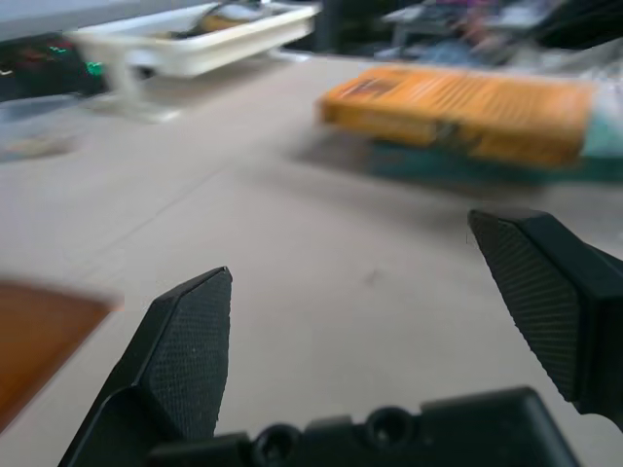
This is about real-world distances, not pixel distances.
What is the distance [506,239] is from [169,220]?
0.282 meters

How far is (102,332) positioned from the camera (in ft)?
0.724

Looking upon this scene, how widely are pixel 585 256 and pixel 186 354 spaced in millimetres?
78

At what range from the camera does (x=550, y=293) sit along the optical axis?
71 millimetres

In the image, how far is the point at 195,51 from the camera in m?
0.510

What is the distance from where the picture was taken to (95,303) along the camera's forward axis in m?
0.239

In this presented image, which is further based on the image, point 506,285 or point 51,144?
point 51,144

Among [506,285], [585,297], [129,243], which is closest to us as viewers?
[585,297]

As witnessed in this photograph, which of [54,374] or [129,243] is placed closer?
[54,374]

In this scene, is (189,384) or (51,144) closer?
(189,384)

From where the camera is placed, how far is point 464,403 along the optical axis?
0.050m

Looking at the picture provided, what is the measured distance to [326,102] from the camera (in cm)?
37.3

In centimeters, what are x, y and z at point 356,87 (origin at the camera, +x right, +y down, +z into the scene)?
(4.6, -15.4, 39.6)

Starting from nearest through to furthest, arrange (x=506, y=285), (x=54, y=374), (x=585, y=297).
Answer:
(x=585, y=297)
(x=506, y=285)
(x=54, y=374)

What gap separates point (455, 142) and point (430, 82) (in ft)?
0.389

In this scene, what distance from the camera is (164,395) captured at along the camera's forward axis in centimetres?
6.7

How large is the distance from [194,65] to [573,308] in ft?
1.843

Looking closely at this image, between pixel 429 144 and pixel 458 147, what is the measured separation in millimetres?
25

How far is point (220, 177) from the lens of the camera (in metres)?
0.385

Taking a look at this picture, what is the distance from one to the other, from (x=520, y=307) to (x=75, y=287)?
0.261m

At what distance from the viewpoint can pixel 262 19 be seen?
0.606 meters

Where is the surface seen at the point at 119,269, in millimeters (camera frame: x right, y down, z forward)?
(-132, 24, 263)

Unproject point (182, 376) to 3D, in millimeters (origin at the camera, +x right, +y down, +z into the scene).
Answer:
(-25, 27, 74)
